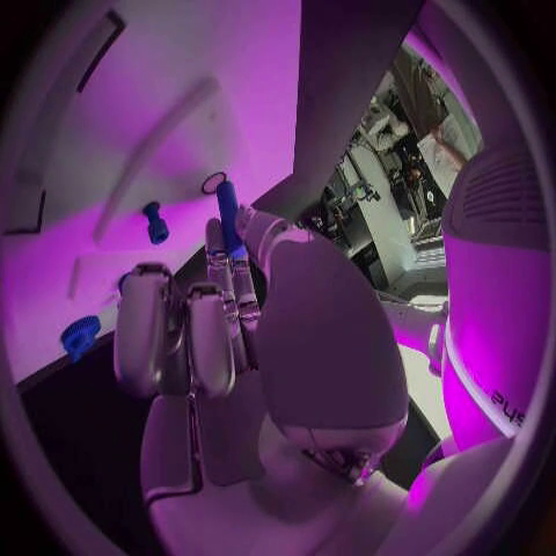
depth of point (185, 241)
About 16.9 cm from the camera.
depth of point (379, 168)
About 216.9 cm from the camera.
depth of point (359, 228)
About 135.4 cm from the camera.
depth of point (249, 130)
About 9.2 cm from the camera.
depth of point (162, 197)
About 8.3 cm from the camera.
